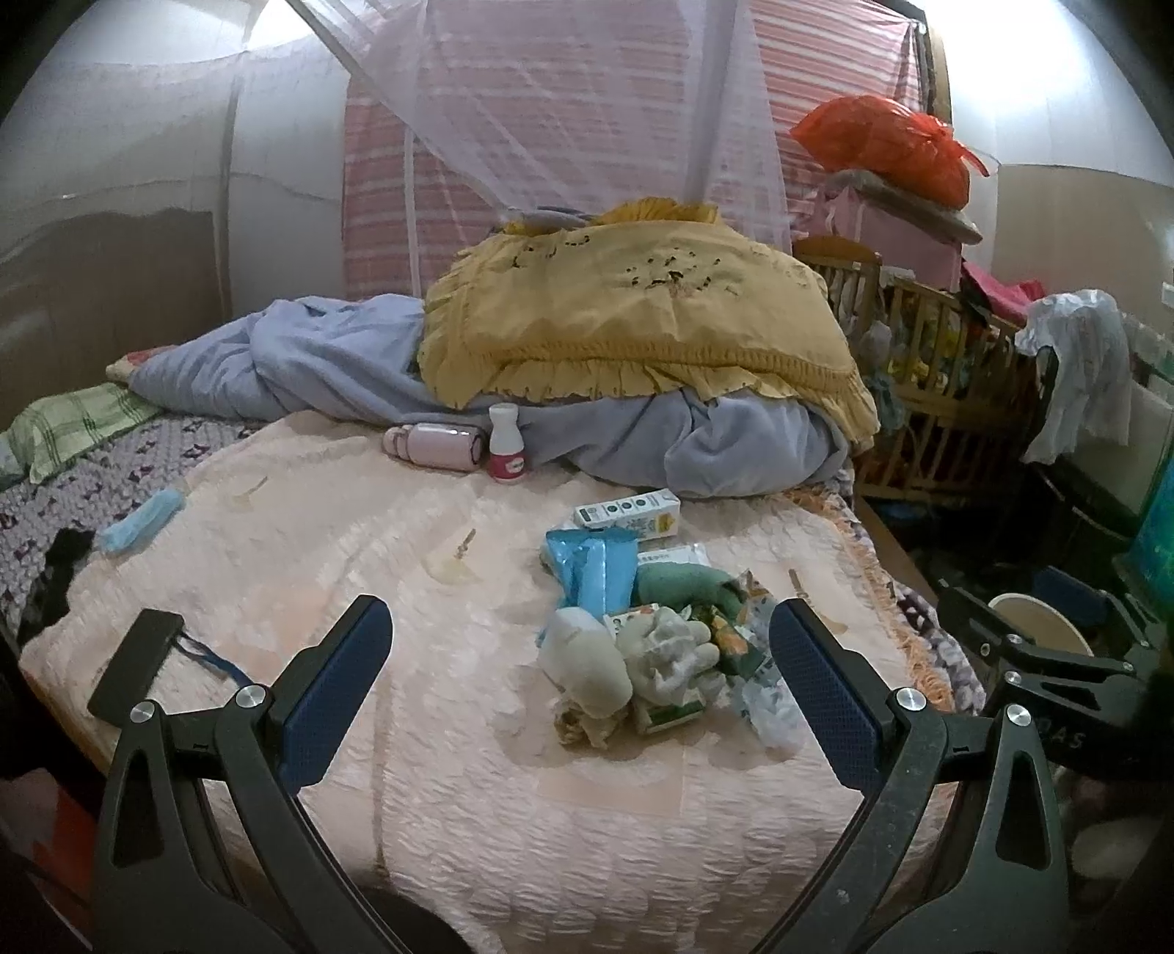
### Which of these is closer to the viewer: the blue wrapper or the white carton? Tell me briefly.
The blue wrapper, it seems.

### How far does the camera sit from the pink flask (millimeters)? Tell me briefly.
Depth: 638 millimetres.

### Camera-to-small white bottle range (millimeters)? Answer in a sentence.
The camera is 626 millimetres from the small white bottle.

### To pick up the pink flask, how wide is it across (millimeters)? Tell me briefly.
Approximately 67 millimetres.

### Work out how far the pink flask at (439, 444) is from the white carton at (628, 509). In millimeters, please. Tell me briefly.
Roughly 304 millimetres in a straight line.

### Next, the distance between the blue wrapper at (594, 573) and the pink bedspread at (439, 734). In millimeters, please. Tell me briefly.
approx 198 millimetres

